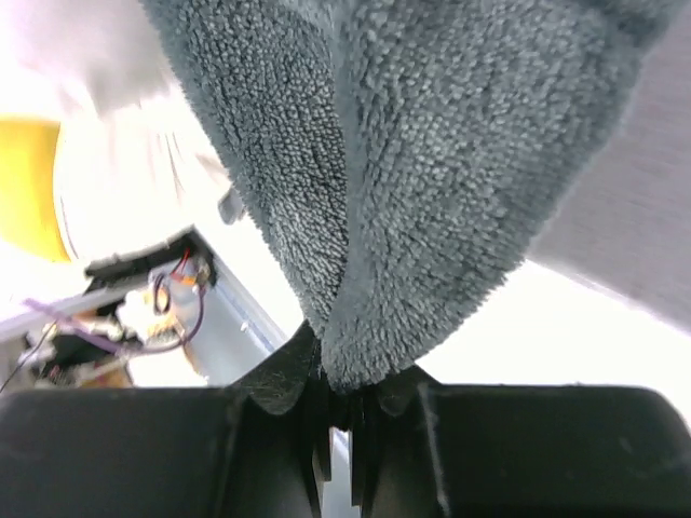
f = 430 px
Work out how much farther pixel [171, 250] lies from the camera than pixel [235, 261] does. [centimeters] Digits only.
12.1
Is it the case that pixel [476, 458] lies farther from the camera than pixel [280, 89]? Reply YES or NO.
NO
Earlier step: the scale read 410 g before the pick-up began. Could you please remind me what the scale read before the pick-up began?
It read 410 g.
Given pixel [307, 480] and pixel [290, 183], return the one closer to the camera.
pixel [307, 480]
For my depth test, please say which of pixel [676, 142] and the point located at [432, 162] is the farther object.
pixel [676, 142]
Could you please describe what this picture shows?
A black two-fingered gripper is pinching a fluffy grey cloth above a bright white surface, with some blurry wires and a yellow object off to the left.
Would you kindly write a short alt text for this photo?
A black gripper holding a fuzzy grey cloth by one end.
